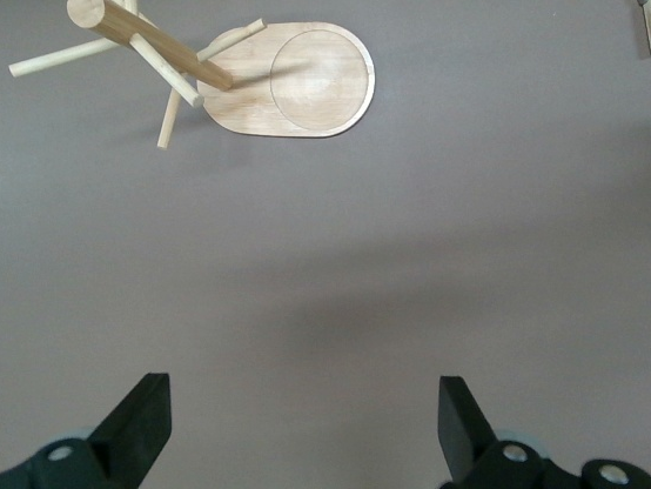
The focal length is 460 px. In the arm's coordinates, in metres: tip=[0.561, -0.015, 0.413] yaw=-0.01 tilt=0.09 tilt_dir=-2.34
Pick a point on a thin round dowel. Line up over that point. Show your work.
Thin round dowel: pixel (139, 42)
Spot straight below the gripper: (347, 210)
Offset right in the picture ≈ -0.134 m
Offset up in the picture ≈ 0.158 m
Picture right, in the arm's axes = (cos(yaw), sin(yaw)) = (cos(-0.01), sin(-0.01)) = (1.000, -0.010)
Picture up, in the arm's axes = (-sin(yaw), cos(yaw)) = (0.010, 1.000)
Move = offset right * picture right + offset up * picture up = -0.134 * (1.000, -0.010) + 0.158 * (0.010, 1.000) = (-0.132, 0.159) m
New position = tip + move = (0.561, -0.015) + (-0.132, 0.159) = (0.429, 0.144) m
Distance to move = sqrt((-0.132)^2 + 0.159^2) = 0.207 m
Lined up to begin with (within 0.02 m)? 0.207 >= 0.02, so no
